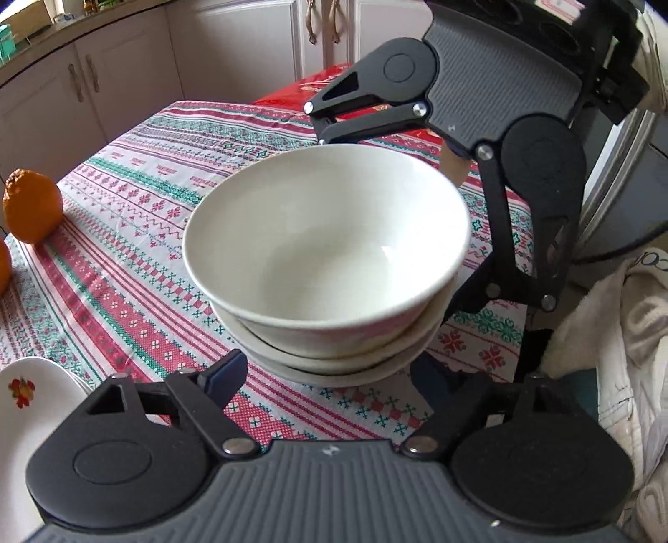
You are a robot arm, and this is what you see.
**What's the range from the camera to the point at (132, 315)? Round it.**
0.20 metres.

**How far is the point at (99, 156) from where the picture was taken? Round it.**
0.36 metres.

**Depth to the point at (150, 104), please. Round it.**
0.87 metres.

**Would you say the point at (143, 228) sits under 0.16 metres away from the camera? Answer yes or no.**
No.

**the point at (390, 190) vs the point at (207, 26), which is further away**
The point at (207, 26).

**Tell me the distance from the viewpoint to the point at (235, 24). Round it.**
0.68 metres.

